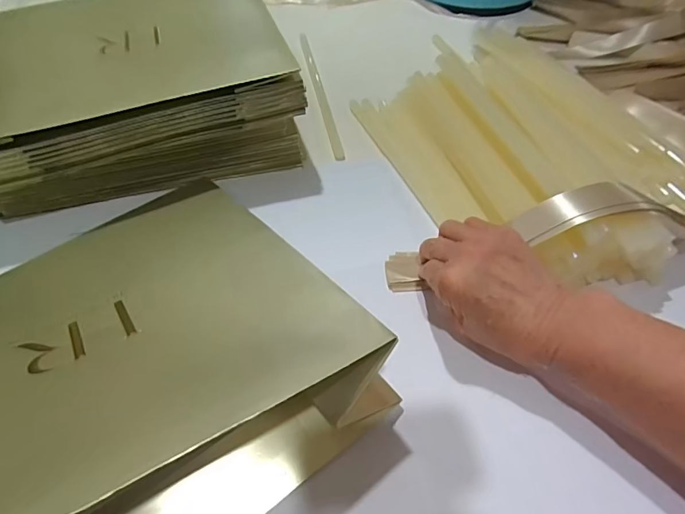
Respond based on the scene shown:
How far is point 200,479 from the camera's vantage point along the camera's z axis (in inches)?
10.26

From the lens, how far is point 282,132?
448 millimetres

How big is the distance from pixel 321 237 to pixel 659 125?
393mm

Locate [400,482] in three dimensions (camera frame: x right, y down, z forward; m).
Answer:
(0.035, 0.136, 0.268)

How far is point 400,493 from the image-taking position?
264 mm

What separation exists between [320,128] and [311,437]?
36.2 cm

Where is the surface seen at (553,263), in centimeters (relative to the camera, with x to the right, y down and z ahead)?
(16.3, 0.5, 34.5)

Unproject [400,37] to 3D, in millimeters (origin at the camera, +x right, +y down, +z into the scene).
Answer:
(87, -332, 673)

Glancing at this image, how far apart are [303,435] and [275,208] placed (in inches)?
8.52

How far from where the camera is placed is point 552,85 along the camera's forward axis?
0.555 metres

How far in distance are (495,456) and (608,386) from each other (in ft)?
0.255

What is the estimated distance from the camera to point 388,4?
75.1 cm

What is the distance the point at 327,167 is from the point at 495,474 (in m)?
0.329

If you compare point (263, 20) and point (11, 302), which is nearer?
point (11, 302)

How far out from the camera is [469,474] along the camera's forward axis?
0.876 feet

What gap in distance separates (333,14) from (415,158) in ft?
1.338

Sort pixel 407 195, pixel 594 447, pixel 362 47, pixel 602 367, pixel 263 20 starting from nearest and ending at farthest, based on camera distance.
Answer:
pixel 602 367 → pixel 594 447 → pixel 407 195 → pixel 263 20 → pixel 362 47

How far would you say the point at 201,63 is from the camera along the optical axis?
0.474m

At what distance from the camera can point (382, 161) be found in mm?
481

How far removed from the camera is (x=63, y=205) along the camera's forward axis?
45.8 cm

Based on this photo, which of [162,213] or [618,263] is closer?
[618,263]

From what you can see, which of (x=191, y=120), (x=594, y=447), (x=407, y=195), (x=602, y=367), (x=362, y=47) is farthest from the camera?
(x=362, y=47)
